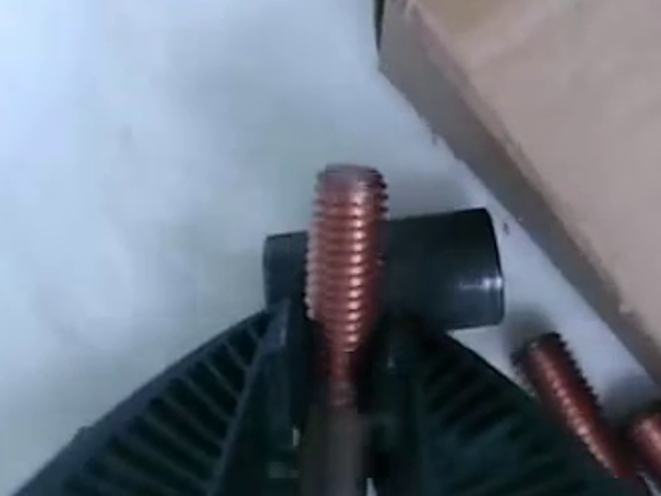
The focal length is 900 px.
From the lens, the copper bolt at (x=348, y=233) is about 0.118 m away.
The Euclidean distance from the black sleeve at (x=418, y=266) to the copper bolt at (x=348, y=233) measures 0.023 m.
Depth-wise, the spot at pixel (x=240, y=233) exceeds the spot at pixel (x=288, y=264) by 0.021 m.
